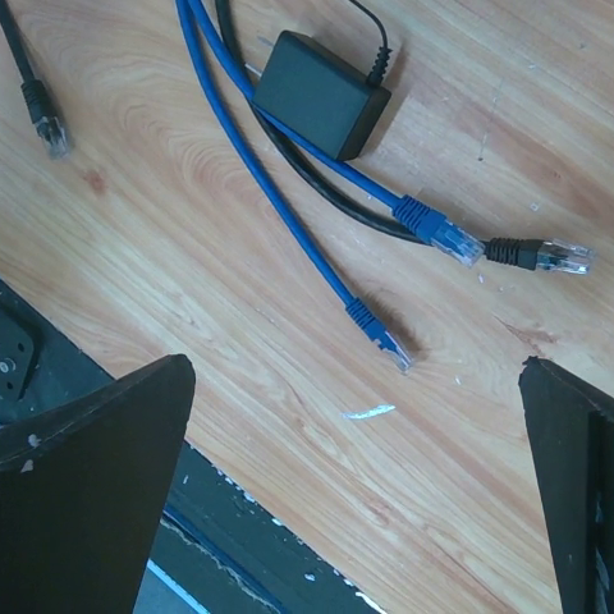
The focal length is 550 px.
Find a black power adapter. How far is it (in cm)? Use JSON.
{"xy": [315, 92], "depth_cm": 23.1}
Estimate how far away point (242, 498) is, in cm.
35.7
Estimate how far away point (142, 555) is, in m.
0.117
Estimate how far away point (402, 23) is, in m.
0.234
